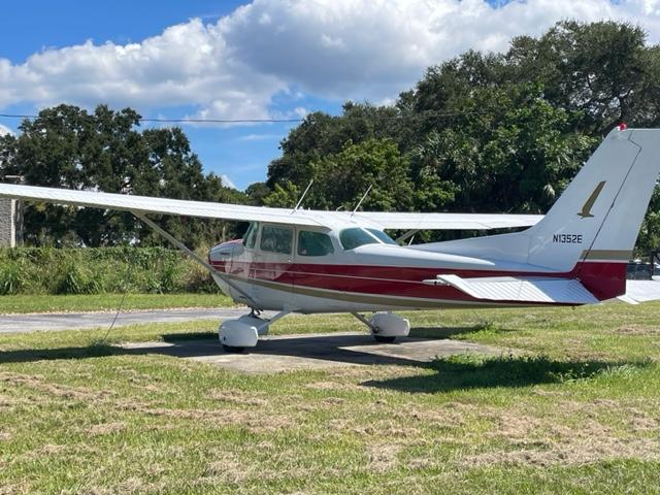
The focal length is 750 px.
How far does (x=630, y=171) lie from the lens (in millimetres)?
9039

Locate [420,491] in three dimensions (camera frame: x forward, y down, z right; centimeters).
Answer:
(480, 157, 58)

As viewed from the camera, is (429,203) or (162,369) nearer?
(162,369)

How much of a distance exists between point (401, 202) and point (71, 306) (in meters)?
17.3

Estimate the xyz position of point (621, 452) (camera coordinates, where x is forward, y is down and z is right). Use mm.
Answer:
(5723, 1570, 2235)

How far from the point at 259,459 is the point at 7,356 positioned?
6.67 m

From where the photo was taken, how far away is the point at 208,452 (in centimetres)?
577

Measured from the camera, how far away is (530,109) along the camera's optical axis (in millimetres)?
35156

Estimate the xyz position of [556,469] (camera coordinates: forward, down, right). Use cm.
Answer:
(528, 157, 160)

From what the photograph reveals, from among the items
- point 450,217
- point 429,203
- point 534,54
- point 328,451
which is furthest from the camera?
point 534,54

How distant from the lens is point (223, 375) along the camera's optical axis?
9.32 meters

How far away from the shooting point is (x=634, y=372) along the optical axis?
30.0 feet

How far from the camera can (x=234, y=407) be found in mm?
7430

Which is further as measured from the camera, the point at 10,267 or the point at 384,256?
the point at 10,267

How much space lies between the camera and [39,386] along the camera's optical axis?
8.39 meters

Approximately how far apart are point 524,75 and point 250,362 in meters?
42.2

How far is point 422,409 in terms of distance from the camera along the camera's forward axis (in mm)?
7238

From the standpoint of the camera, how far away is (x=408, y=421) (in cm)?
676

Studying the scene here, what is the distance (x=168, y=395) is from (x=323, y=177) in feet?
93.8

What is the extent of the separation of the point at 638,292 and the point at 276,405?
5.29 metres

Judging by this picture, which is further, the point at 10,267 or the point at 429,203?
the point at 429,203

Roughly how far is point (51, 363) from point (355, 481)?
6.40 meters

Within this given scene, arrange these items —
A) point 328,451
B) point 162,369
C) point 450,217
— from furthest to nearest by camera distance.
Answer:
point 450,217 → point 162,369 → point 328,451
